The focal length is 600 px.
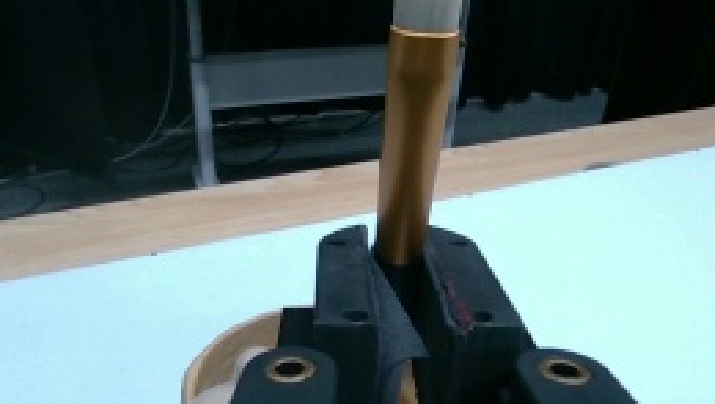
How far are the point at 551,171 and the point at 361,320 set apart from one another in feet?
1.347

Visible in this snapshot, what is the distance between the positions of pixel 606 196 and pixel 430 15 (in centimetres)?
35.4

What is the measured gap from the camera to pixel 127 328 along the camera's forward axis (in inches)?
10.59

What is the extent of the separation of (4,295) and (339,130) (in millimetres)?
1901

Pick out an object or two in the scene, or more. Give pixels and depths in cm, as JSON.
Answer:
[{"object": "gold brush", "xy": [416, 127], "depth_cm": 9.2}]

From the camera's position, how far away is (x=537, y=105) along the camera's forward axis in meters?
2.384

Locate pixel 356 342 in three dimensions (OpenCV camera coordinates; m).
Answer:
(0.000, 0.019, 0.079)

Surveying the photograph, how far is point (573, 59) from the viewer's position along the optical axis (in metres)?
2.273

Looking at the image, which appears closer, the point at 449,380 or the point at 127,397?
the point at 449,380

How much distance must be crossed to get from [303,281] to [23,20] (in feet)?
4.751

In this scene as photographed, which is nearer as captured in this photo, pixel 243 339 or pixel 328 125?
pixel 243 339

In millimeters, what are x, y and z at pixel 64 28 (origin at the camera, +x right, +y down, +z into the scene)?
(-683, -402, 1395)

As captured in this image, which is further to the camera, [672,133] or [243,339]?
[672,133]

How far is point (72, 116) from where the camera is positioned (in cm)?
149.4

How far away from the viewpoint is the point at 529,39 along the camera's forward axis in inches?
85.37

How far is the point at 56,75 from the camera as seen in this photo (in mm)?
1457

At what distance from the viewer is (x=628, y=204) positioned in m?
0.395

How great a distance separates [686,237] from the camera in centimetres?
36.4
